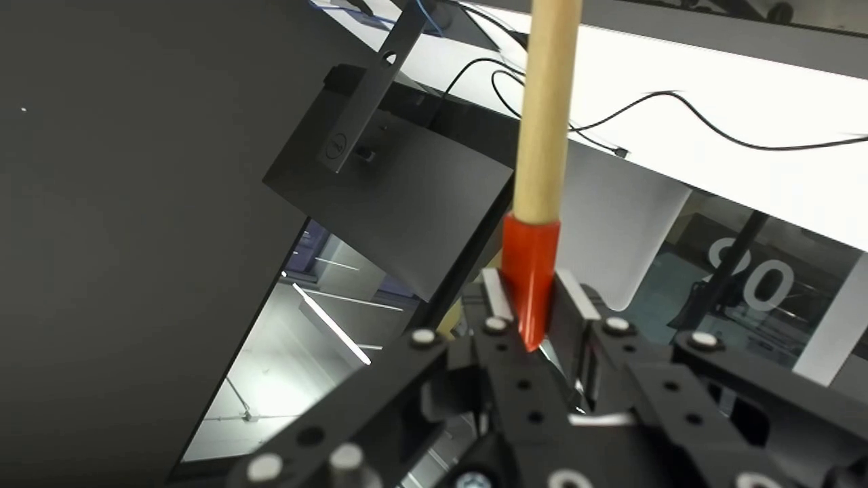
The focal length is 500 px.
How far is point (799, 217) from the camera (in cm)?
99.6
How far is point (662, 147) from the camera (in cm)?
103.3
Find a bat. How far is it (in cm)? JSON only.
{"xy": [548, 121], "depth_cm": 14.8}
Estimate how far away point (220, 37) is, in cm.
152.8
